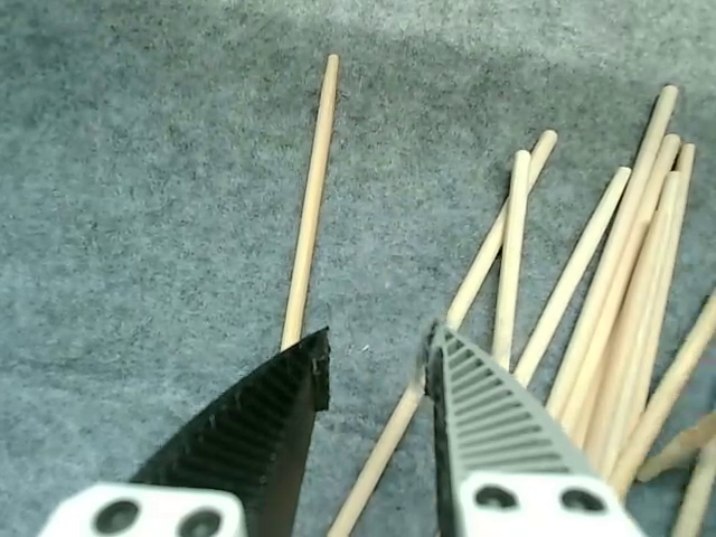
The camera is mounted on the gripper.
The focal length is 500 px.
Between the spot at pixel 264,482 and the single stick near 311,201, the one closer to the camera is the spot at pixel 264,482.
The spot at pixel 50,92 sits 7.0 inches from the camera.
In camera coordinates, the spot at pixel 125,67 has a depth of 7.0 inches.
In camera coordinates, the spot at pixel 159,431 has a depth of 6.3 inches.
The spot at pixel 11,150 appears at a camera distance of 6.9 inches.
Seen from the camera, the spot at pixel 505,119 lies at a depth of 6.9 inches.
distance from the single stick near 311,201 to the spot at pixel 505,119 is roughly 2.9 inches
